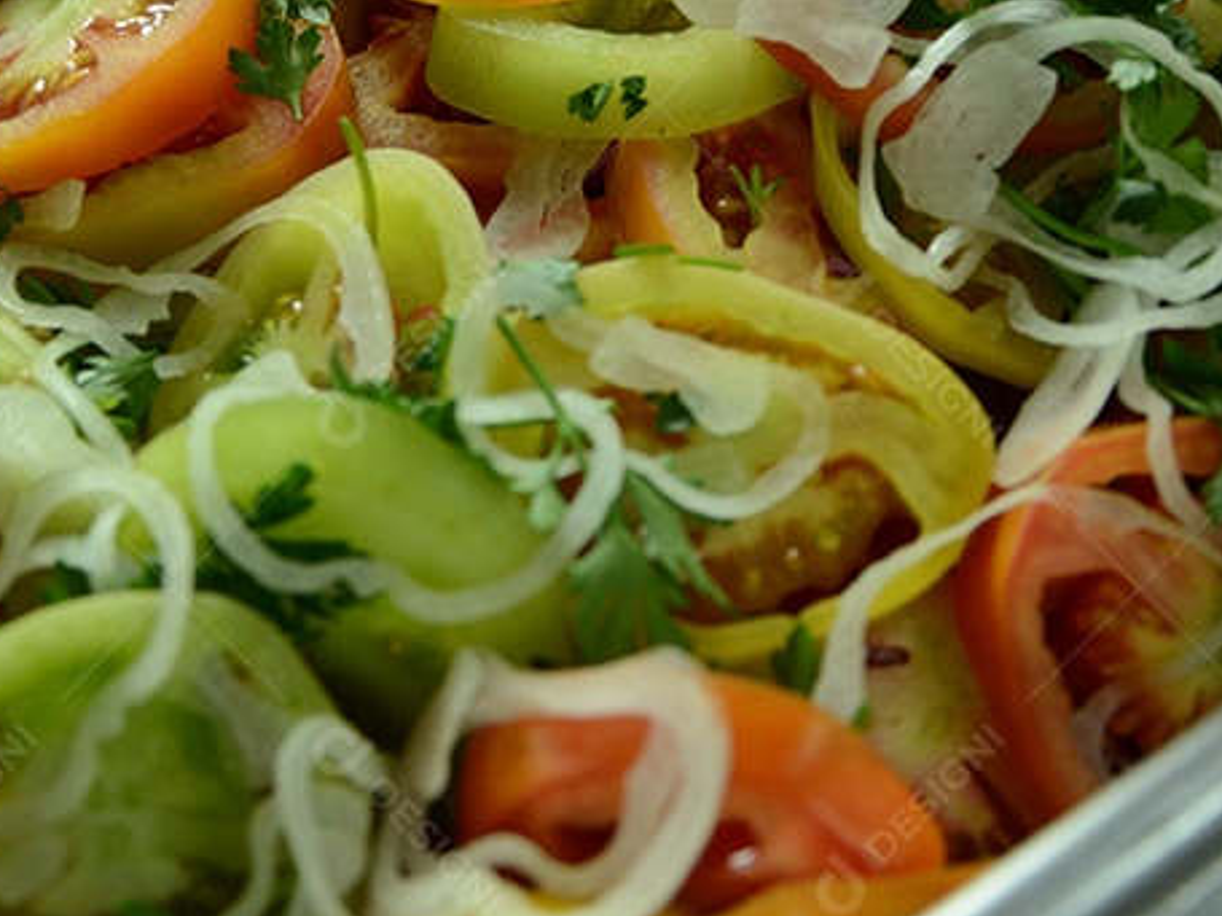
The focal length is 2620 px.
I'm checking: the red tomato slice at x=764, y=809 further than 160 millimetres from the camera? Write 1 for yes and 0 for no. 1
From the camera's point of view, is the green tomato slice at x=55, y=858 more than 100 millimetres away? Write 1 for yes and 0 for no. 1
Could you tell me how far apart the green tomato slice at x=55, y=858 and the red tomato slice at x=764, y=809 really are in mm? 85 millimetres.
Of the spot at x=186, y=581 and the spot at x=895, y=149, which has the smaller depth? The spot at x=186, y=581.
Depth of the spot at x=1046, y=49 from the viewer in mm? 386 millimetres.
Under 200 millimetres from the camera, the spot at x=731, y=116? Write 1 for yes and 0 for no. 0
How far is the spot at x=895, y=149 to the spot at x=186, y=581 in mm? 123 millimetres.
